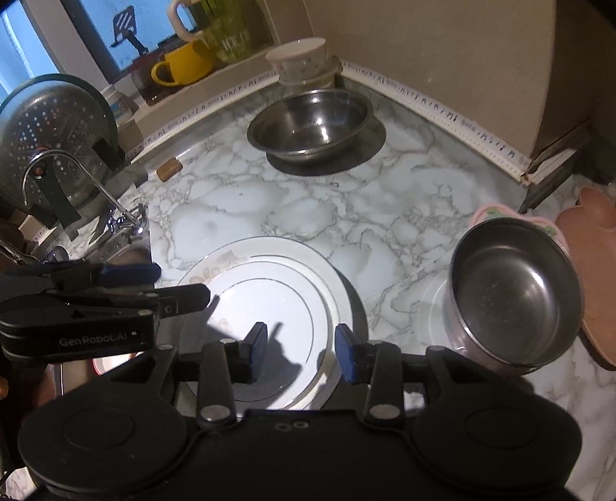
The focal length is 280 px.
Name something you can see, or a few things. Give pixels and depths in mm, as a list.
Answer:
- white plate (264,308): 280 mm
- table (346,208): 349 mm

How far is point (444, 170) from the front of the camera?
0.35m

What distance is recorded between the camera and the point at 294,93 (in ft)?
1.49

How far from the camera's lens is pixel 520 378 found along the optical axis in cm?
18.9

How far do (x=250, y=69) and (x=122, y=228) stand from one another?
1.317ft

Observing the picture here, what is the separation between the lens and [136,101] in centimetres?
50.1

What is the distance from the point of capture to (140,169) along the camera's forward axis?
520 mm

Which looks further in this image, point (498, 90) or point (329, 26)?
point (329, 26)

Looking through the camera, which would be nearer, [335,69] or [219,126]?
[335,69]

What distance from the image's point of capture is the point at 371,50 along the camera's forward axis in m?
0.38

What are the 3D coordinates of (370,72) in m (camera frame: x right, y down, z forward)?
(0.108, -0.307, 0.417)

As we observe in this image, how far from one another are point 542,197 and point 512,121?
0.12 metres

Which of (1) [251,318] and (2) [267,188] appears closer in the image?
(1) [251,318]

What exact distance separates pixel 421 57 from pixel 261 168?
29.4 centimetres

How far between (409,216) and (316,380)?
0.21 metres

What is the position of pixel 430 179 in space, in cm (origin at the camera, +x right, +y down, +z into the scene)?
(16.0, -9.3, 34.5)

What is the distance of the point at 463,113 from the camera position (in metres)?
0.29

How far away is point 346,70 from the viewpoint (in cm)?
47.1
